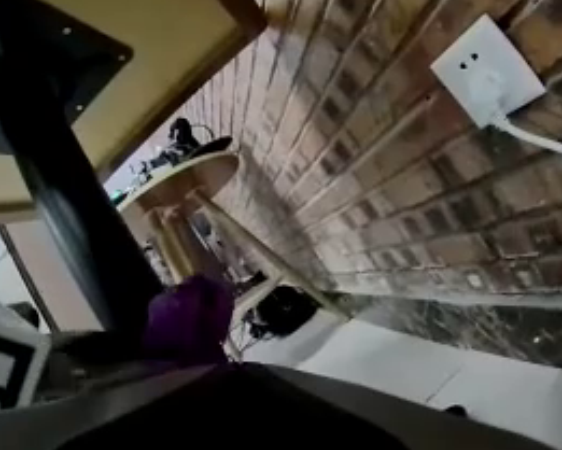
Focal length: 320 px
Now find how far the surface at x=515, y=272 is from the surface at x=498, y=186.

13.7 cm

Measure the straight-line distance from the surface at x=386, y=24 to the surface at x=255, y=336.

172.9 cm

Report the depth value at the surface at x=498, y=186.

35.8 cm

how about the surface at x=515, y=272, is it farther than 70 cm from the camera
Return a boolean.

false

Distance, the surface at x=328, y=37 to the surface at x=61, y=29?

36.1 cm

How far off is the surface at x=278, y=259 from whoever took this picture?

115.6 cm

